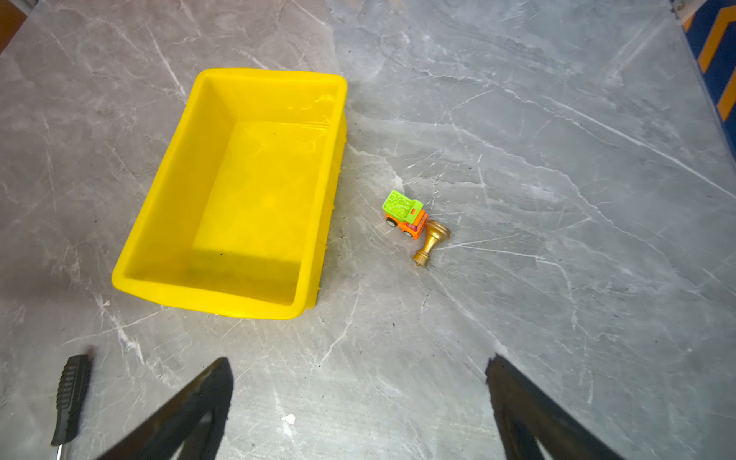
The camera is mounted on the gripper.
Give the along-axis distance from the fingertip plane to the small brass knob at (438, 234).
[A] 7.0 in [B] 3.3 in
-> A
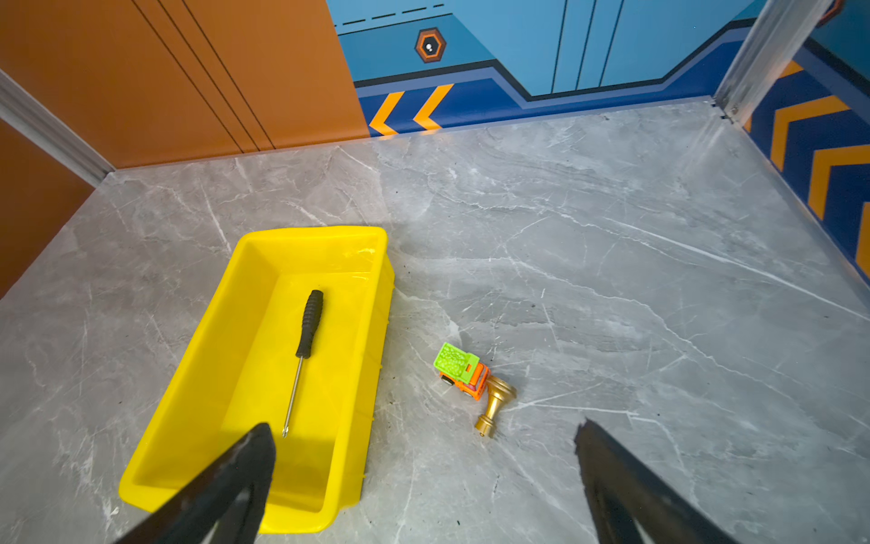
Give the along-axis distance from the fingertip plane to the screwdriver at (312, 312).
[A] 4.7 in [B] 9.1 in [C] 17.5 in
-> B
